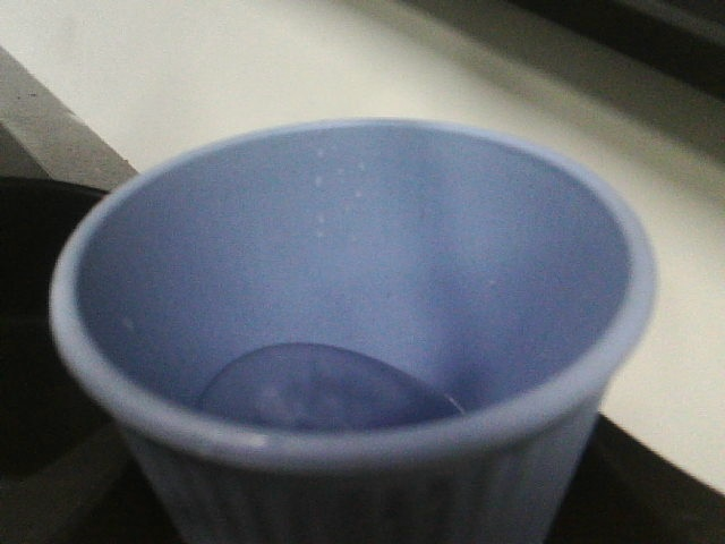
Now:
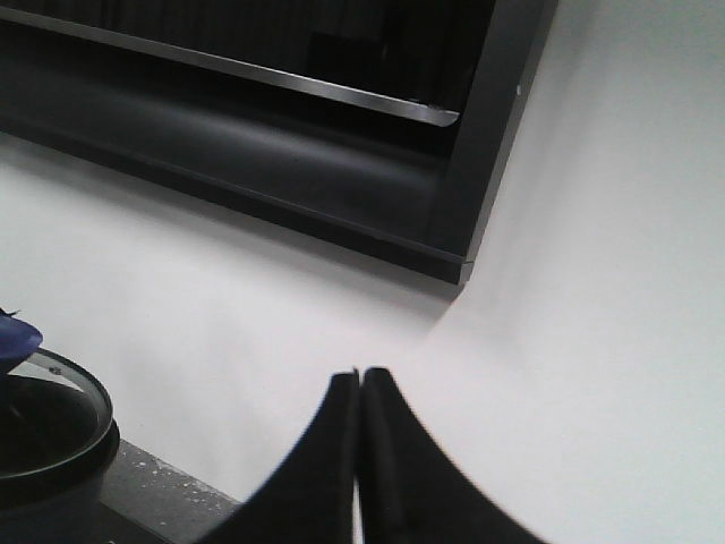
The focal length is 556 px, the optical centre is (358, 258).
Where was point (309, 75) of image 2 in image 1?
out of view
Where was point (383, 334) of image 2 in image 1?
[670, 255]
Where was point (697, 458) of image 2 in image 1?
out of view
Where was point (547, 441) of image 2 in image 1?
out of view
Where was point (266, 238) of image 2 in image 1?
[502, 67]
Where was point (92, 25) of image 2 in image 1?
out of view
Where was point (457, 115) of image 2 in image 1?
out of view
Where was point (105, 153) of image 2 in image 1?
out of view
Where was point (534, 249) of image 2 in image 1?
out of view
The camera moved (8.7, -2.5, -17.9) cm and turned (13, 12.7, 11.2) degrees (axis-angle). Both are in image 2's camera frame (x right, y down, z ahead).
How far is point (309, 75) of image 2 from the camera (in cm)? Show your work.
In image 1: out of view, so can't triangulate
Depth by eye ≈ 49.9 cm
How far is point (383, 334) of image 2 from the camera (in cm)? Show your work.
In image 1: (670, 255)
Lens distortion: small
With the camera's turn undone = (670, 255) rotated by (-13, -12.7, -11.2) degrees = (533, 332)
Parallax in x = 533 - 383 = 150 px
Pixels from centre = 533 - 358 = 175 px
Depth = (focal length × move right - pixels from centre × move ahead) / parallax = (556 × 8.7 - 175 × (-17.9)) / 150 = (4837.2 - (-3132.5)) / 150 = 7969.7 / 150 = 53.1 cm
